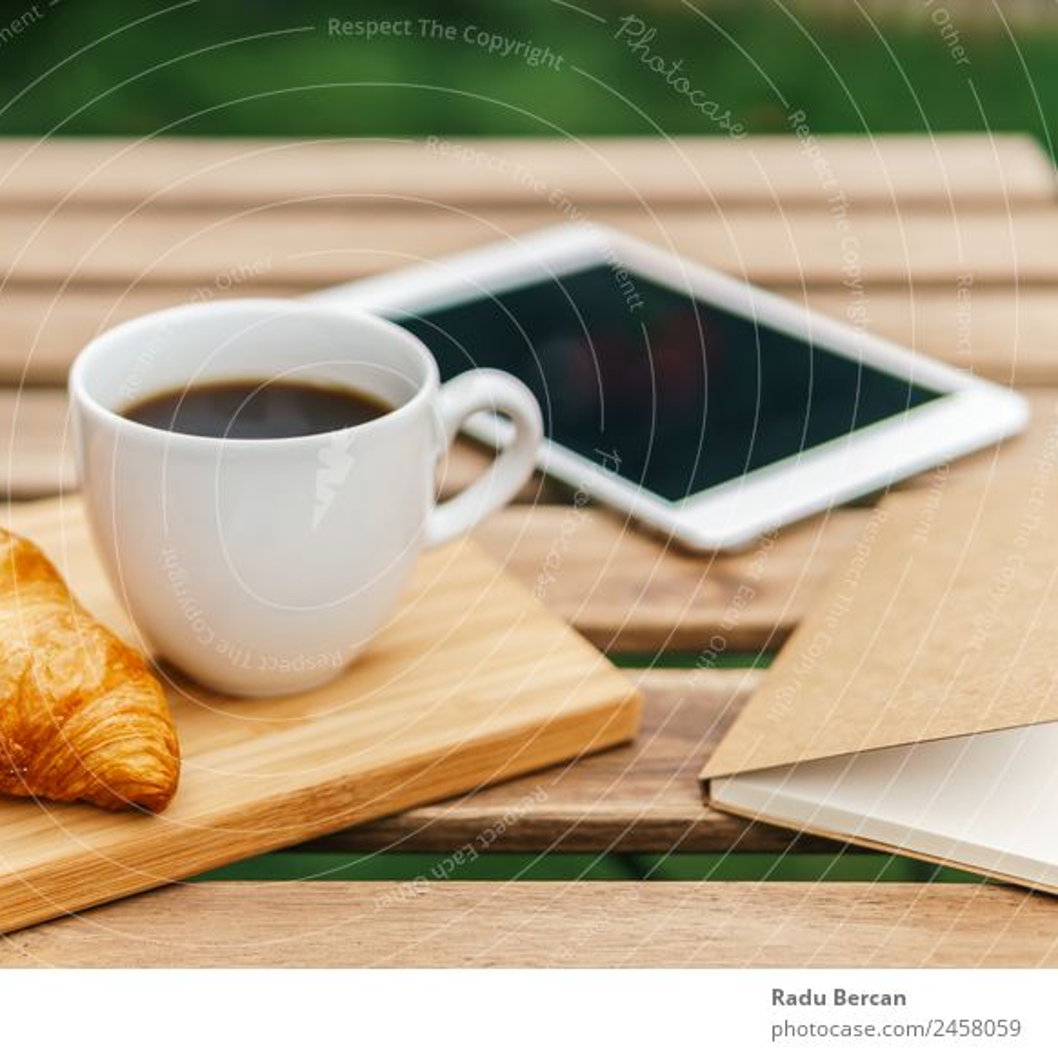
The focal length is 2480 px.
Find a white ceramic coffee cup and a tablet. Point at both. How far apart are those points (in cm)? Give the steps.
White ceramic coffee cup: pixel (277, 504), depth ≈ 56.4 cm
Tablet: pixel (688, 382), depth ≈ 70.4 cm
Gap in the image plane ≈ 11.9 cm
Depth gap = 70.4 − 56.4 = 14.0 cm
Total distance = √(gap in the image plane² + depth gap²) = √(11.9² + 14.0²) = 18.4 cm
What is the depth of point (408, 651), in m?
0.616
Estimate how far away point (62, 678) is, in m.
0.556
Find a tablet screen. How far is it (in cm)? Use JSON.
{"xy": [660, 375], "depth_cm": 70.9}
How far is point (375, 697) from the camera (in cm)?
59.7
